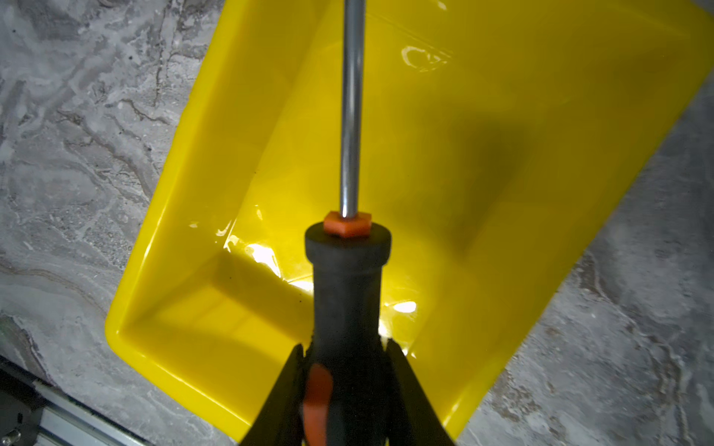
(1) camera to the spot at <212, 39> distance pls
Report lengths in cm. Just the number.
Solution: 11.0
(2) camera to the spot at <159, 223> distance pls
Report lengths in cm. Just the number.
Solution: 12.2
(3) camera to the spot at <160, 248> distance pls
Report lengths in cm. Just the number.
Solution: 12.7
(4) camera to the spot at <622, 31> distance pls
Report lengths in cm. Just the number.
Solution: 9.4
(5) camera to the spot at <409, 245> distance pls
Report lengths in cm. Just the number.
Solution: 17.7
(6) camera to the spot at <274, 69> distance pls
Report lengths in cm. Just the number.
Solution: 14.3
